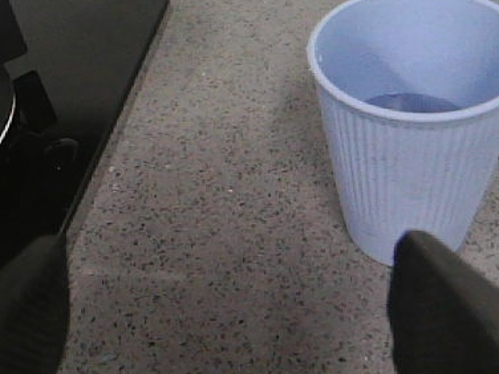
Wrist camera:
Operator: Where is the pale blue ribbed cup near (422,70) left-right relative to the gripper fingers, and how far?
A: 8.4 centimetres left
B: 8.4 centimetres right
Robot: B
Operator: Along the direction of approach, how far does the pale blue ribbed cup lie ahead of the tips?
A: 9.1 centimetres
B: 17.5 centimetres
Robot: B
